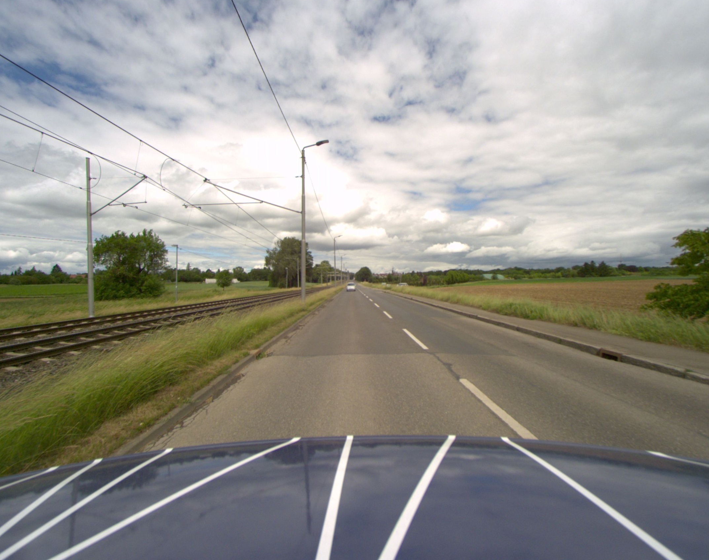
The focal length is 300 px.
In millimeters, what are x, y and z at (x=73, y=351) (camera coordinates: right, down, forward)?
(-7042, 1801, 7424)

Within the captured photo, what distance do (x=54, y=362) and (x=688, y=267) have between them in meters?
17.9

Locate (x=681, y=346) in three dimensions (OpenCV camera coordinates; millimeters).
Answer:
(7376, 1510, 6867)

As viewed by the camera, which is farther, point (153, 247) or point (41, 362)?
point (153, 247)

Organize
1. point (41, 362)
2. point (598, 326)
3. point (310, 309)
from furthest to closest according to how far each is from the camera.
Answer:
point (310, 309) → point (598, 326) → point (41, 362)

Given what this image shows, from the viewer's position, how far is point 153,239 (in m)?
37.3

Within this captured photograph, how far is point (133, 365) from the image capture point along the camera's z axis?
418 cm

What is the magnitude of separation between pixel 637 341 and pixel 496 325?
3.99 meters

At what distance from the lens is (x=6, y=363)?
23.0 feet

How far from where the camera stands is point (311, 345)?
8283 millimetres

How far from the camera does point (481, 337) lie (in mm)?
9417

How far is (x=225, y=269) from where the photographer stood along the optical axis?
189 feet

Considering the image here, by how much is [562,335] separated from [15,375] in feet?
43.8

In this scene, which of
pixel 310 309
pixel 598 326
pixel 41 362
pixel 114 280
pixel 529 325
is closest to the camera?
pixel 41 362

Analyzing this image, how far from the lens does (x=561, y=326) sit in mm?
10397

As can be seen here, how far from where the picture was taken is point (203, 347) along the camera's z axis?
538cm

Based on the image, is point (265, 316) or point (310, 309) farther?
point (310, 309)

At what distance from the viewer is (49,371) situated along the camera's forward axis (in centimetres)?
621

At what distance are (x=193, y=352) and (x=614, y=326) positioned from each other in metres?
10.9

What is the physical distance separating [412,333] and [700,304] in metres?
8.32

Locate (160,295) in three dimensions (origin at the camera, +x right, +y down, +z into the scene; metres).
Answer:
(-22.95, 1.87, 35.21)

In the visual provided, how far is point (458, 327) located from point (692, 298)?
6.88 m

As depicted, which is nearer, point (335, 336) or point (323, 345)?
point (323, 345)
